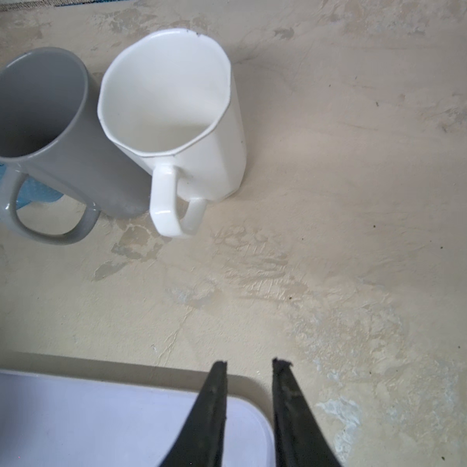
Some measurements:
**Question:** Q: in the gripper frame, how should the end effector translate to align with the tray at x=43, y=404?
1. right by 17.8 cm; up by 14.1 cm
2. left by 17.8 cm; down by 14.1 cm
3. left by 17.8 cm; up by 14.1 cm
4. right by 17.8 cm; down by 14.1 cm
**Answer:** 2

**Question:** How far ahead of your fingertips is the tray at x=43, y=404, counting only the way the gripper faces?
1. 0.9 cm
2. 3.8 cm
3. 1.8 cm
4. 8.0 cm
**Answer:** 4

